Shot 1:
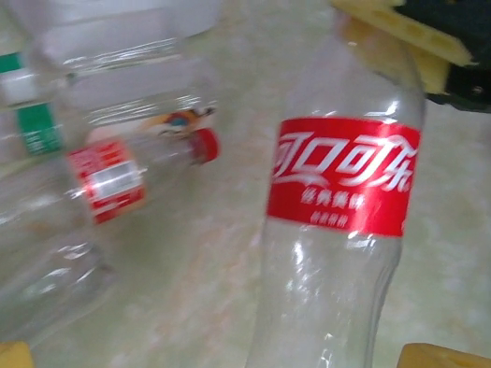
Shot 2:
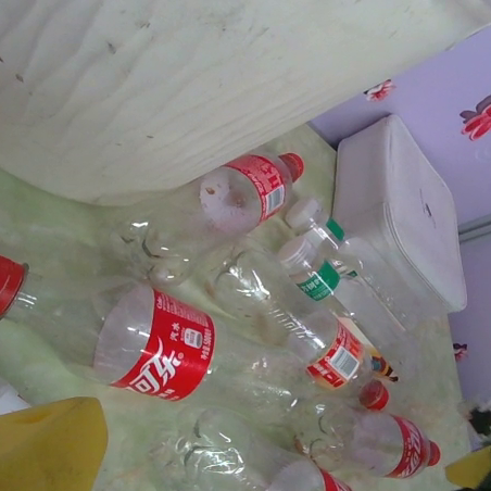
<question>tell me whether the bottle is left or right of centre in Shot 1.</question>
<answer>right</answer>
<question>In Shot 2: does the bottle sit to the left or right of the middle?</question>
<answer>left</answer>
